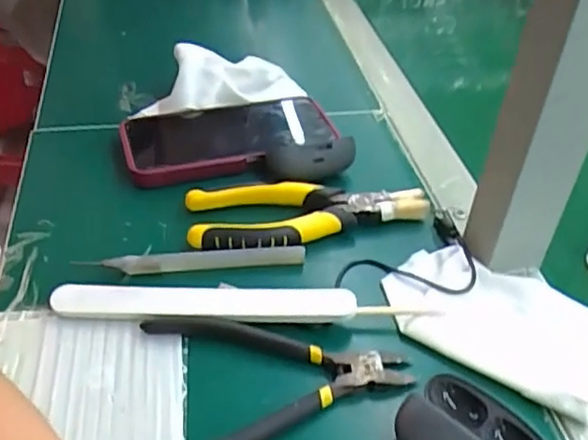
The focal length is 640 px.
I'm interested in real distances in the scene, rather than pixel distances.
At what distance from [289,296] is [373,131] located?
21.5cm

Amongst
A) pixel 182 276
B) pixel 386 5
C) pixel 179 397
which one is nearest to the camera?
pixel 179 397

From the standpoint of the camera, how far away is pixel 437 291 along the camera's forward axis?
0.40m

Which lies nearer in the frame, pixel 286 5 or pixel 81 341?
pixel 81 341

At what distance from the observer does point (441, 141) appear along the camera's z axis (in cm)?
56.8

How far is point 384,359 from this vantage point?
35.1 centimetres

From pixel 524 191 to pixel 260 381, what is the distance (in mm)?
190

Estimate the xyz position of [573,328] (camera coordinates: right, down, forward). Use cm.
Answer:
(16.1, 6.2, 36.1)

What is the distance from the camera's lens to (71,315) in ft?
1.23

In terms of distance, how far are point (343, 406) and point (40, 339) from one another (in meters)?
0.17

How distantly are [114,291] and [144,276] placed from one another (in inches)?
0.92

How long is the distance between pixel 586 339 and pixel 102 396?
0.875 ft

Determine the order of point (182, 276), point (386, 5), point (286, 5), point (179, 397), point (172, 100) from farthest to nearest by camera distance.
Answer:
point (386, 5) > point (286, 5) > point (172, 100) > point (182, 276) > point (179, 397)

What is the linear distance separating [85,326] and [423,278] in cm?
20.8

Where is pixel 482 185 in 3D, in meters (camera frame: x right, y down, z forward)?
(0.119, -0.022, 0.399)

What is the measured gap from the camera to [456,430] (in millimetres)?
290

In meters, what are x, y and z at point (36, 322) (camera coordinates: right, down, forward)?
(-0.149, 0.059, 0.372)

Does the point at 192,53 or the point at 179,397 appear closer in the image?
the point at 179,397

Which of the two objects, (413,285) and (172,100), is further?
(172,100)

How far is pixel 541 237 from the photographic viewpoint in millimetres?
397

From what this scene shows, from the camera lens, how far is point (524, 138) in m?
0.35

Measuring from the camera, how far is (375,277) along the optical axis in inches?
16.17

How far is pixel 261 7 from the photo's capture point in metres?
0.78
